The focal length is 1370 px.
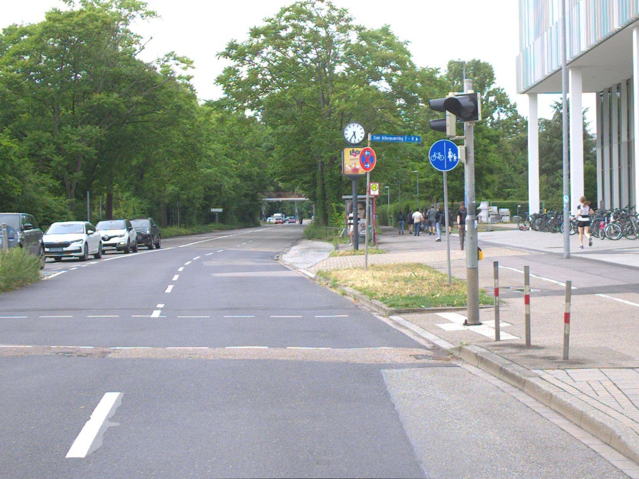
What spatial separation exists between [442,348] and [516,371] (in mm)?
3562

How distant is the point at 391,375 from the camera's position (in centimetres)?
1360

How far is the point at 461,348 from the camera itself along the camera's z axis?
16.1 m

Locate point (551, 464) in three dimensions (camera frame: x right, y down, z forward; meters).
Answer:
(1.46, 1.41, 8.62)

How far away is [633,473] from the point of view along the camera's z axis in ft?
27.5

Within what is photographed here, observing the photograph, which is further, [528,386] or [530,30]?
[530,30]

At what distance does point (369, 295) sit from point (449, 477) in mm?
16852

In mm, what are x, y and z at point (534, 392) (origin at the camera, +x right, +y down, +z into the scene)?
(1851, 1310, 11809)

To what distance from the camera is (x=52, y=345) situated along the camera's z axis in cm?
1652

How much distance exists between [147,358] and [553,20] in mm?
59185

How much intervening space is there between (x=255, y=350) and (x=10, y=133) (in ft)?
211

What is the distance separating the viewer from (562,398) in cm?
1092

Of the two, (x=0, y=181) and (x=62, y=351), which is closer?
(x=62, y=351)

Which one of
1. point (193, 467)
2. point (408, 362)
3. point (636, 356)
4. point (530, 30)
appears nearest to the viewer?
point (193, 467)

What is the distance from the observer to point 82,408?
11.0 metres

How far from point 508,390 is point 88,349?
19.1 feet

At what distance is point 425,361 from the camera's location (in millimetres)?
14754

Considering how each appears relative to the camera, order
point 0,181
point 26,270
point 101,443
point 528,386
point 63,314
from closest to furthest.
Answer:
point 101,443
point 528,386
point 63,314
point 26,270
point 0,181

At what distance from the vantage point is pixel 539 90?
79381mm

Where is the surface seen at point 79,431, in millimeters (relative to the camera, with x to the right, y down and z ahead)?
(-1724, 1371, 9815)

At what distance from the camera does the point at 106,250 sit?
52084 millimetres

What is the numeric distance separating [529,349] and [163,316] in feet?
25.2
